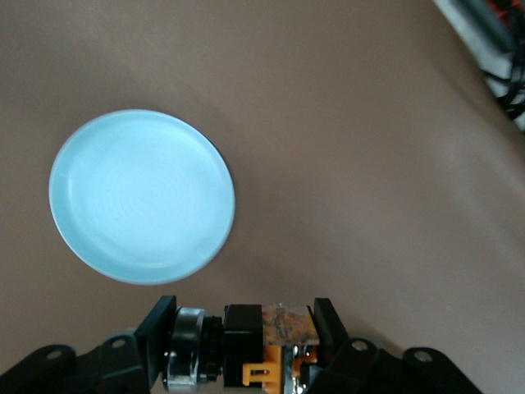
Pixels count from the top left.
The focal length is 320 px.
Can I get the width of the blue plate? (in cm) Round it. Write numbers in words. Eighteen centimetres
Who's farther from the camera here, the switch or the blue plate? The blue plate
